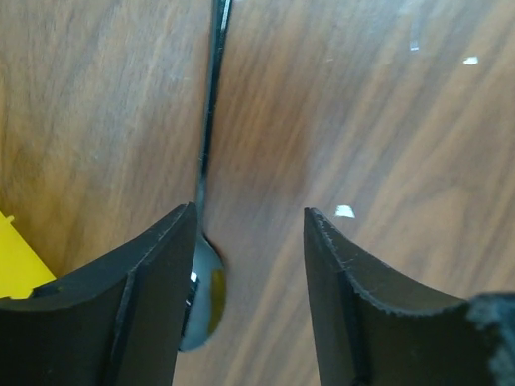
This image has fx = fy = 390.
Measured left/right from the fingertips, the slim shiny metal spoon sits 22 mm to the left.
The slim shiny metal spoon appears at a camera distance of 187 mm.
